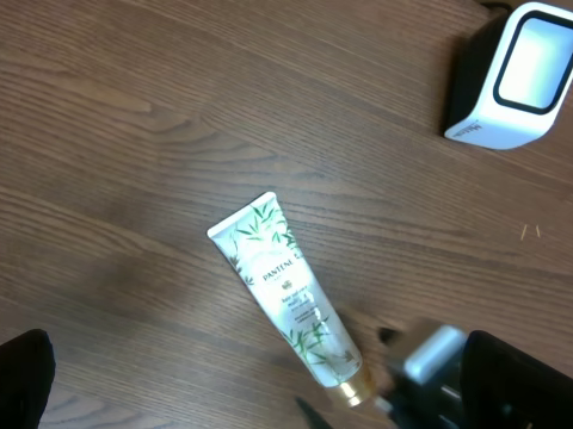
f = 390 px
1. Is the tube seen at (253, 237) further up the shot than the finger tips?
Yes.
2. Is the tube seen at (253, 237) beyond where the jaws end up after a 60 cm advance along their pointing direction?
no
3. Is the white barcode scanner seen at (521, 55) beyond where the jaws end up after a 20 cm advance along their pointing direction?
yes
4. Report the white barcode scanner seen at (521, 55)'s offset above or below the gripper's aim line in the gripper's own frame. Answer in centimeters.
Shift 5 cm up.
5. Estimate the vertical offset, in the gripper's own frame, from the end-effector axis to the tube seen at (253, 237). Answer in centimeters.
You'd move 11 cm down.
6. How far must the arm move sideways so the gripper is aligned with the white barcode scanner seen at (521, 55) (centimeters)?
Probably 25 cm to the right.
